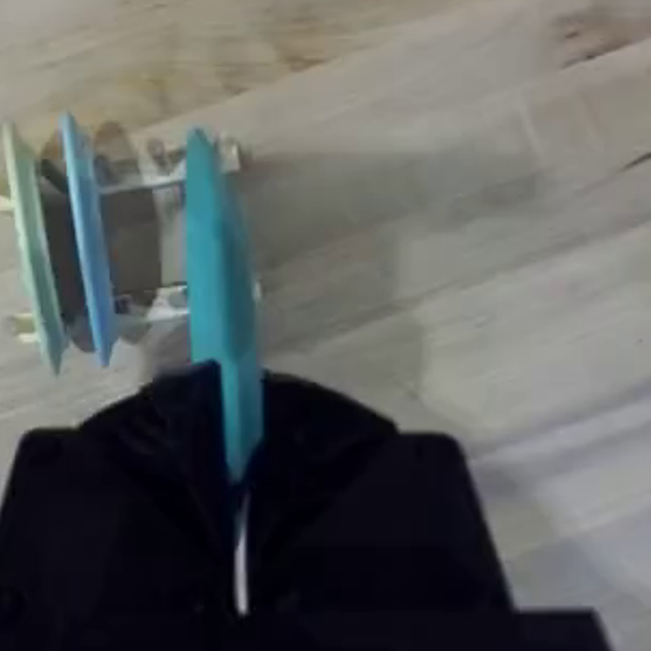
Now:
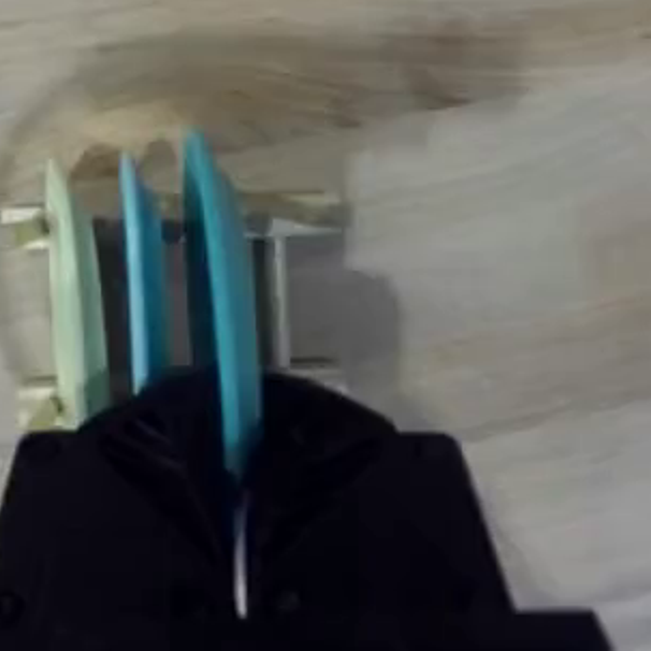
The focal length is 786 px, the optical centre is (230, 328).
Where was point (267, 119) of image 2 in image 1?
[177, 95]
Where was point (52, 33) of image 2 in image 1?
[15, 58]
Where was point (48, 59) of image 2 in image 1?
[14, 76]
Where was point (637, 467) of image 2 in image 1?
[516, 327]
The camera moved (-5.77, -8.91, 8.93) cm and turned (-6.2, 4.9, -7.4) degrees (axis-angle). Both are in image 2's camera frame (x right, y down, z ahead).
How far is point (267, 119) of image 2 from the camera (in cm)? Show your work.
Same point in image 1: (177, 95)
Lens distortion: small
With the camera's turn undone = (177, 95) rotated by (6.2, -4.9, 7.4) degrees = (143, -13)
Disparity in y = -13 - 119 = -132 px
Pixels from centre = -13 - 328 = -341 px
Depth = (focal length * move down - pixels from centre * move ahead) / disparity = (786 * (-8.91) - (-341) * 8.93) / (-132) = (-7003.26 - (-3045.13)) / (-132) = -3958.13 / (-132) = 30.0 cm
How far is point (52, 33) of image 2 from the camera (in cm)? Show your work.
Same point in image 1: (15, 58)
Lens distortion: small
With the camera's turn undone = (15, 58) rotated by (6.2, -4.9, 7.4) degrees = (-26, -82)
Disparity in y = -82 - 33 = -115 px
Pixels from centre = -82 - 328 = -410 px
Depth = (focal length * move down - pixels from centre * move ahead) / disparity = (786 * (-8.91) - (-410) * 8.93) / (-115) = (-7003.26 - (-3661.3)) / (-115) = -3341.96 / (-115) = 29.1 cm
